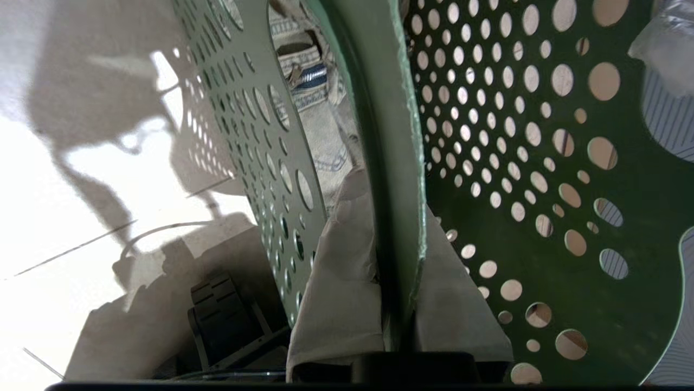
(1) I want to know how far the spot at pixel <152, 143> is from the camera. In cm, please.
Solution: 41.1cm
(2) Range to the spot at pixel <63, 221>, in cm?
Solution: 39.9cm
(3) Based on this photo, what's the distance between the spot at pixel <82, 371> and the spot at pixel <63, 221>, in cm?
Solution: 21.9cm
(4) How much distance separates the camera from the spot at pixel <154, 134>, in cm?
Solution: 40.7cm
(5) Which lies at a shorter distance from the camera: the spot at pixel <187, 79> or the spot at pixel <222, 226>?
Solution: The spot at pixel <187, 79>
